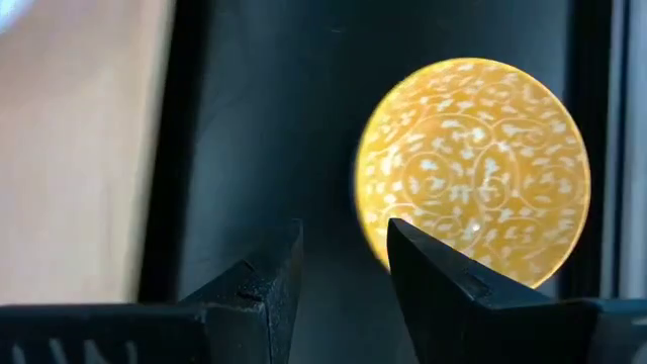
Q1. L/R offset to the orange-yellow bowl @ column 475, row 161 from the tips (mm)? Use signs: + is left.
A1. -87

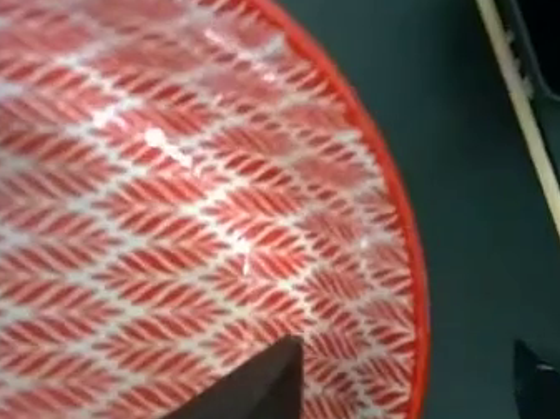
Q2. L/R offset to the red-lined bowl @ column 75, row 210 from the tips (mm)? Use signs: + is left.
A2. 69

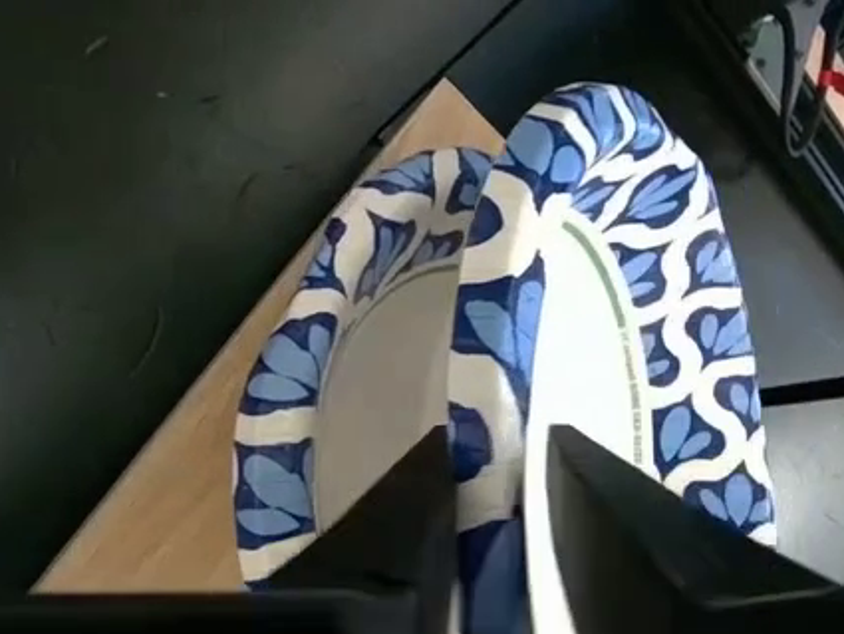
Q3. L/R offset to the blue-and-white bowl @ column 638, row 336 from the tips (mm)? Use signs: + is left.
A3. -38

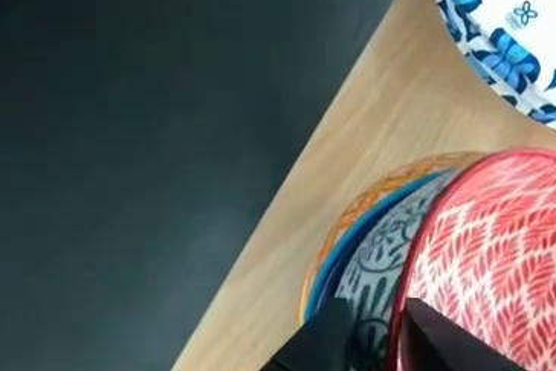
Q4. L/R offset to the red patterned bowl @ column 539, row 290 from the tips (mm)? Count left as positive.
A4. -53

